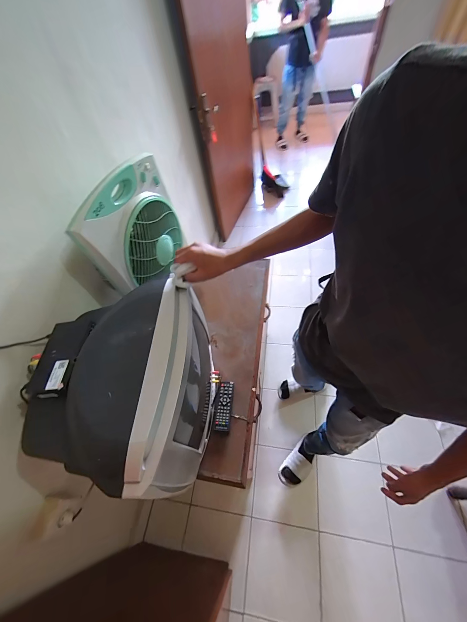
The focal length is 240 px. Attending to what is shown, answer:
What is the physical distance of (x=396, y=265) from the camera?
0.304 meters

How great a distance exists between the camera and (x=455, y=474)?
0.460m

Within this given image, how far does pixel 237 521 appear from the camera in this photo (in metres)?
1.142

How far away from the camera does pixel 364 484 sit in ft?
3.778

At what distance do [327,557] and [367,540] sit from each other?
190 millimetres

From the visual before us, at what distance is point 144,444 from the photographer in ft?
1.772

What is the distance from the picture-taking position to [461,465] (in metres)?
0.455

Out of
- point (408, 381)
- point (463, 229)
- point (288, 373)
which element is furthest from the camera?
point (288, 373)

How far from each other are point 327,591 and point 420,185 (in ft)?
4.912

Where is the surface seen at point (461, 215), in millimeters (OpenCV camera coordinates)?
(248, -104, 265)

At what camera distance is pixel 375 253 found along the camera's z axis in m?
0.306

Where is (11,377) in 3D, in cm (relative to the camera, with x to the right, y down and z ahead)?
(-51.0, 15.4, 55.8)

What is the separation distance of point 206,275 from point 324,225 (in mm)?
272

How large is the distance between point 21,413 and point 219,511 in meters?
1.018

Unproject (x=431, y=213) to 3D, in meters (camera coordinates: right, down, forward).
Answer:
(0.222, -0.110, 0.272)

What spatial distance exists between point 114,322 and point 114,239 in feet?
0.831

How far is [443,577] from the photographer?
99.0 centimetres

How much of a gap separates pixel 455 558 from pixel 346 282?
147.8 centimetres

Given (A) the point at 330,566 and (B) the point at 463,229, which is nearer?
(B) the point at 463,229

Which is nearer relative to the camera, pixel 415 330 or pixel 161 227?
pixel 415 330

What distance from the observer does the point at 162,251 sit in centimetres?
83.0

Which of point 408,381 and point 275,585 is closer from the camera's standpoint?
point 408,381

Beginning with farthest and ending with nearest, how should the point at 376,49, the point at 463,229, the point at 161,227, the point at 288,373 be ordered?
the point at 376,49
the point at 288,373
the point at 161,227
the point at 463,229
